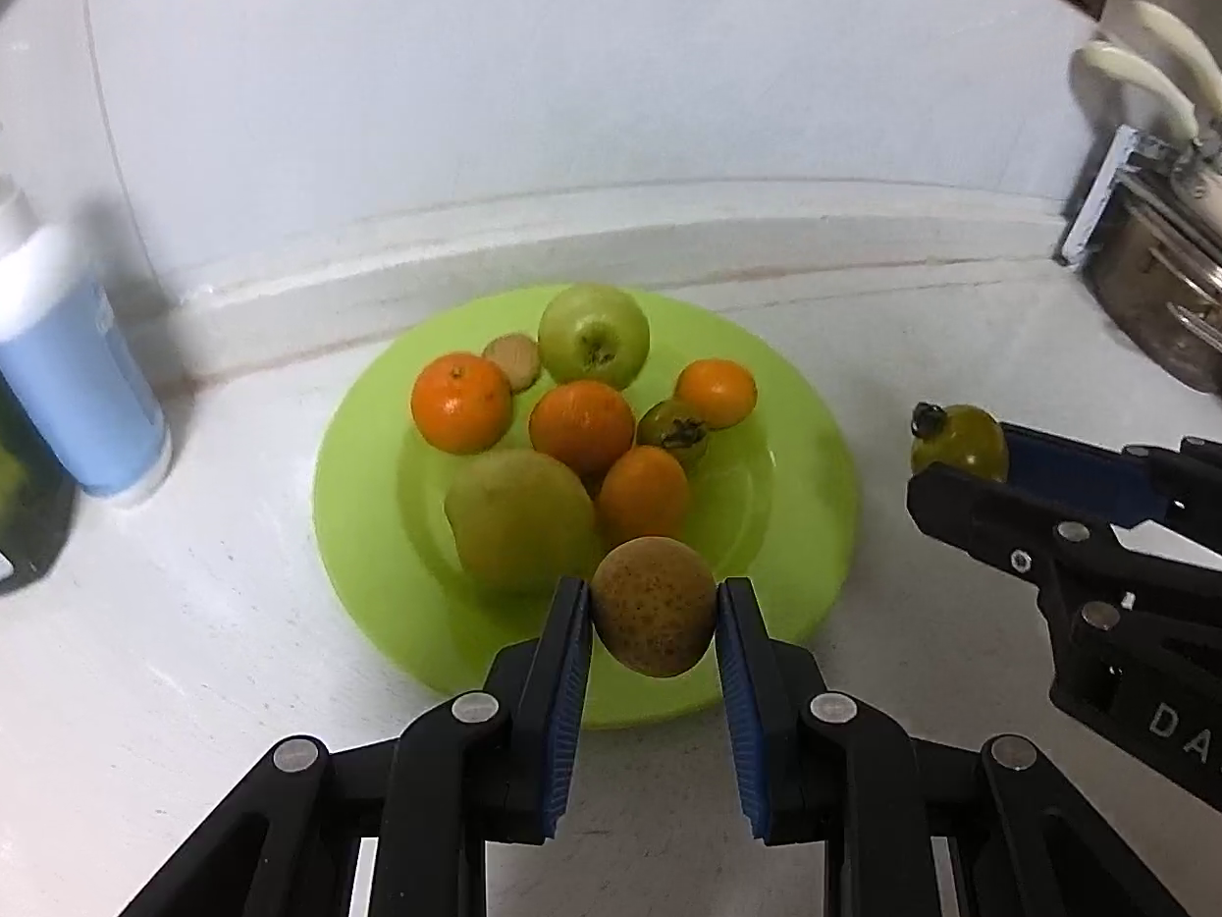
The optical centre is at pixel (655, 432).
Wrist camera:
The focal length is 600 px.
Operator: Relative to the camera, what is the 3D location of the brown kiwi? Give three values in mm along the axes x right, y up, z forward.
Robot: (-62, 36, 261)
Operator: In mm, what is the displacement from the camera's optical center to the small green persimmon? Use the axes x right, y up, z forward.
Robot: (8, 3, 239)
Operator: What are the camera-frame x, y, z coordinates of the green apple, in mm? The axes are x right, y up, z forward.
Robot: (-25, 41, 256)
